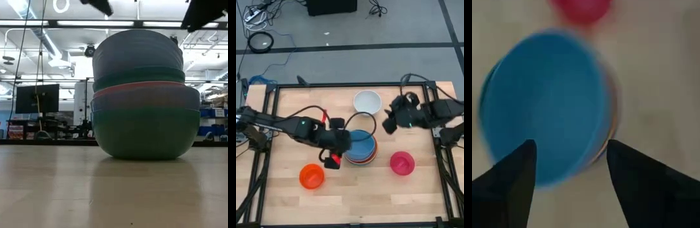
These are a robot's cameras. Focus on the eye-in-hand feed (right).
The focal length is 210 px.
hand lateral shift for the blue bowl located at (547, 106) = Left: 0.7in
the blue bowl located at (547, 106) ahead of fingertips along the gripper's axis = 5.2in
